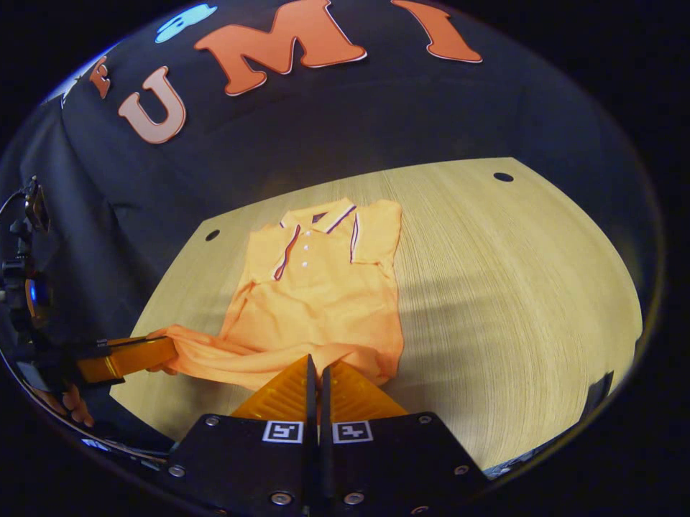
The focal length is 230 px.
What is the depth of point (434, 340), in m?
0.219
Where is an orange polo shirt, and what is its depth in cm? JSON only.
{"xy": [314, 306], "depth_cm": 31.0}
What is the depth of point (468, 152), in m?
0.467
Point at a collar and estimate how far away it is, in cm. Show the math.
Location: (298, 217)
Opposite edges: (284, 227), (352, 211)
Apparent size = sqrt((352 - 284)**2 + (227 - 211)**2) = 70 px
Real size ~ 15.1 cm
Distance from the camera = focal length * real size / apparent size = 230 * 15.1 / 70 = 49.6 cm
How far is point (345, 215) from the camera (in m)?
0.460
